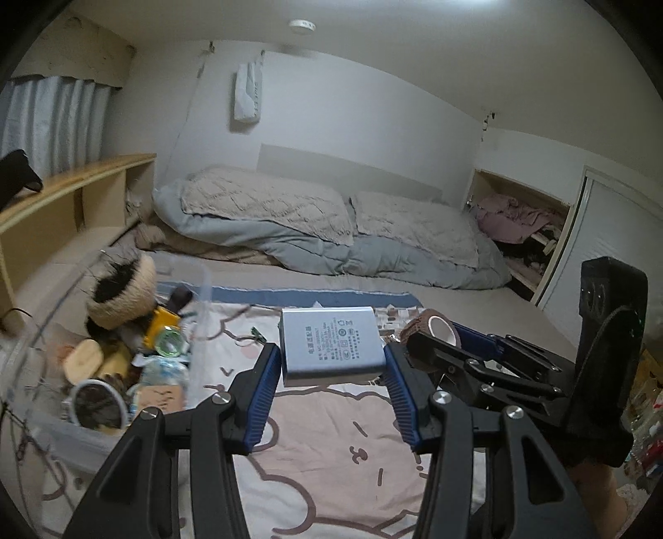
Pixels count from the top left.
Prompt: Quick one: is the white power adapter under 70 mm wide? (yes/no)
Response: Yes.

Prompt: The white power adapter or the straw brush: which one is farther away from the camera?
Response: The straw brush.

